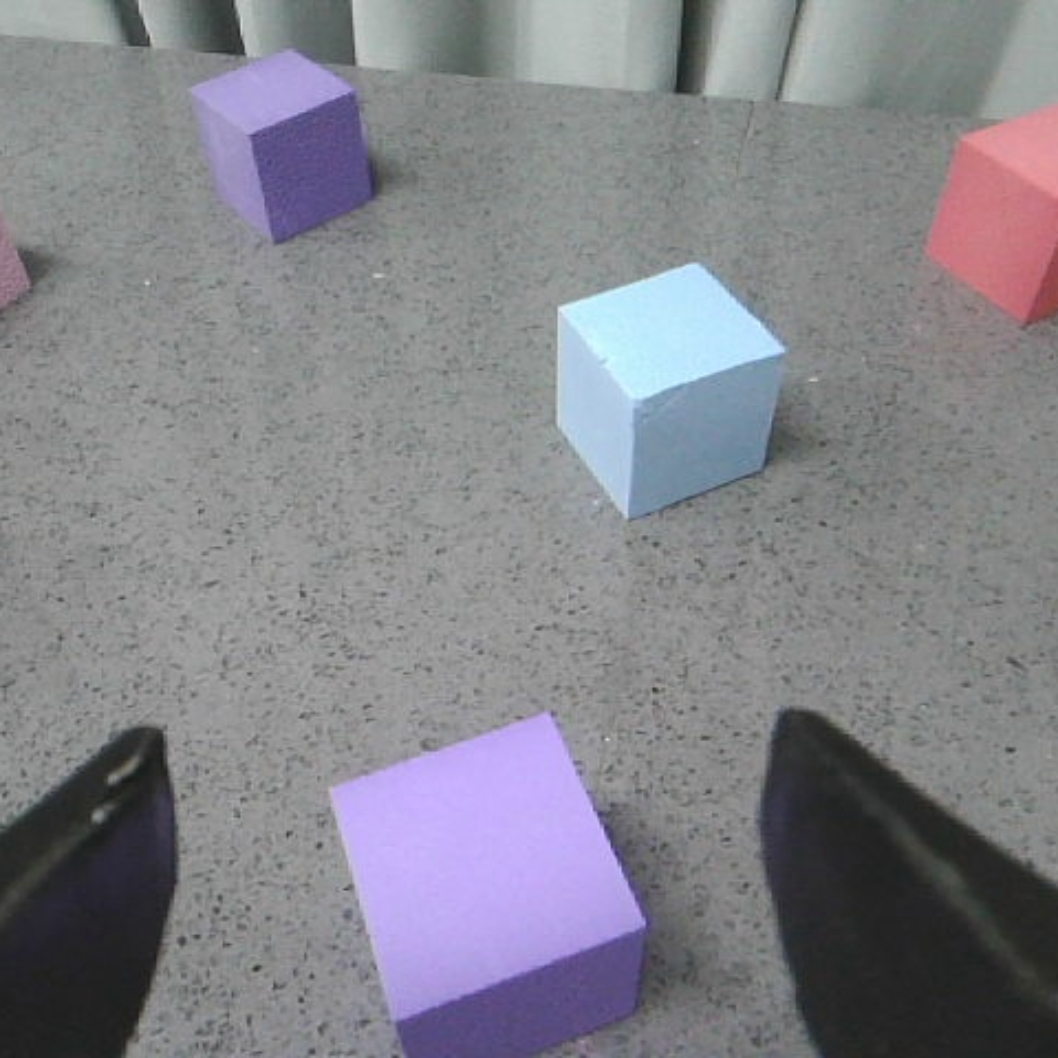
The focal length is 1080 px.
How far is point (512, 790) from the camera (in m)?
0.271
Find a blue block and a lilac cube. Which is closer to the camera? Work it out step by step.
Blue block: at (666, 369), depth ~ 37.3 cm
Lilac cube: at (505, 924), depth ~ 24.9 cm
Comparison: 24.9 < 37.3
Answer: lilac cube
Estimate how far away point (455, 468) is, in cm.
43.1
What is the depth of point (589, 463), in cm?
42.5
